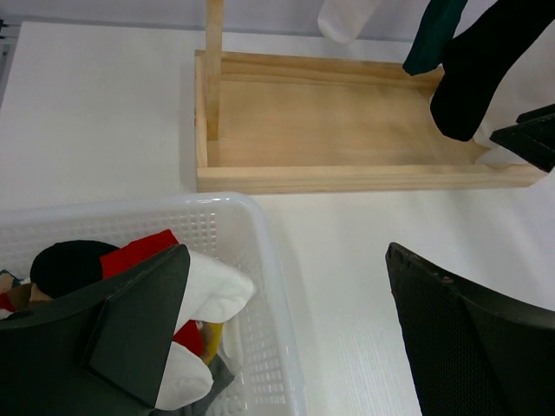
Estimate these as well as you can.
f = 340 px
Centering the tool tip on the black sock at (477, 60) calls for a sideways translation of 25.2 cm right.
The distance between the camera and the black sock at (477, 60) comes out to 43.9 cm.
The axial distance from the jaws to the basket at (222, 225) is 15.5 cm.
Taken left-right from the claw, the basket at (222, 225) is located 7.1 cm left.
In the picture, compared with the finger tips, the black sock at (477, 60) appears higher.
